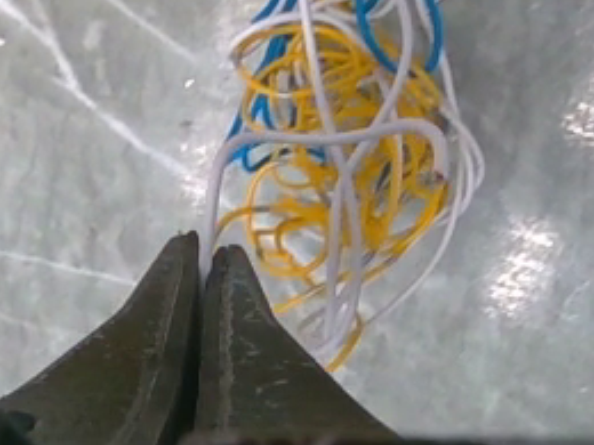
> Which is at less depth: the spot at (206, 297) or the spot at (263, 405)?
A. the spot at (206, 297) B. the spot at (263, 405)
B.
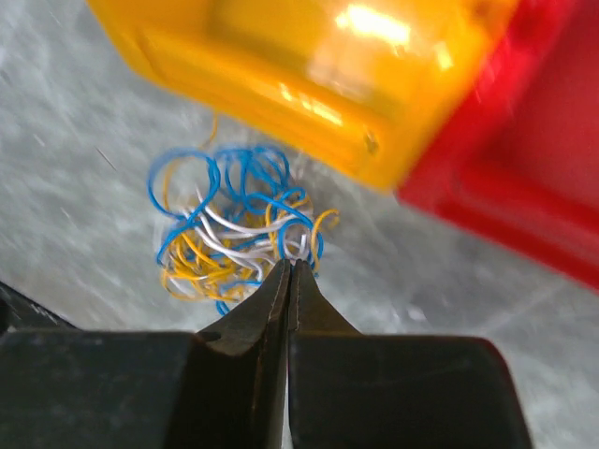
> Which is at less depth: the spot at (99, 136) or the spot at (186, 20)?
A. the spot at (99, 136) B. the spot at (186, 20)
B.
